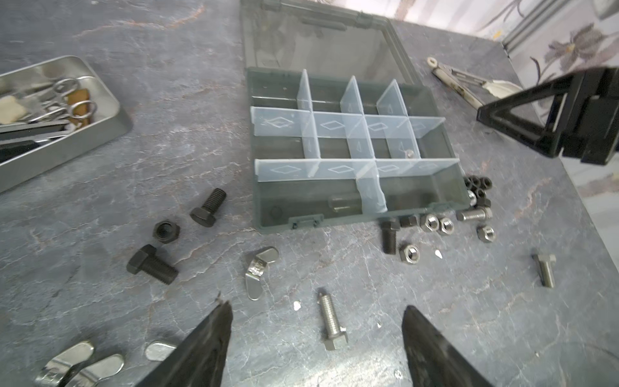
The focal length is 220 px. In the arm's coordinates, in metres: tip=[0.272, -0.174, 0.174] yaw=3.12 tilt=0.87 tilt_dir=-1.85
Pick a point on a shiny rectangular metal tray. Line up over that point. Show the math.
Shiny rectangular metal tray: at (66, 147)
Where the gripper would land: (270, 294)
Error right in the picture ≈ -0.214 m
Error up in the picture ≈ 0.131 m
Picture right, in the arm's axes = (cos(yaw), sin(yaw)) = (cos(3.12), sin(3.12)) = (-1.000, 0.022)
Picture up, in the arm's axes = (-sin(yaw), cos(yaw)) = (-0.022, -1.000)
Move = error right × picture right + error up × picture up = -0.214 × (-1.000, 0.022) + 0.131 × (-0.022, -1.000) = (0.211, -0.136) m
Target = tip + move = (0.272, -0.174) + (0.211, -0.136) = (0.483, -0.310) m
Length of the move = √(0.211² + (-0.136)²) = 0.251 m
Lined up to begin with (within 0.02 m)? 0.251 ≥ 0.02, so no
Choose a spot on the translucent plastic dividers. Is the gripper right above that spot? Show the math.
Translucent plastic dividers: at (348, 168)
Where the gripper would land: (270, 294)
Error right in the picture ≈ 0.087 m
Error up in the picture ≈ 0.141 m
Picture right, in the arm's axes = (cos(yaw), sin(yaw)) = (cos(3.12), sin(3.12)) = (-1.000, 0.022)
Picture up, in the arm's axes = (-sin(yaw), cos(yaw)) = (-0.022, -1.000)
Move = error right × picture right + error up × picture up = 0.087 × (-1.000, 0.022) + 0.141 × (-0.022, -1.000) = (-0.090, -0.139) m
Target = tip + move = (0.272, -0.174) + (-0.090, -0.139) = (0.182, -0.313) m
Length of the move = √((-0.090)² + (-0.139)²) = 0.166 m
Lined up (within 0.02 m)? 0.166 ≥ 0.02, so no
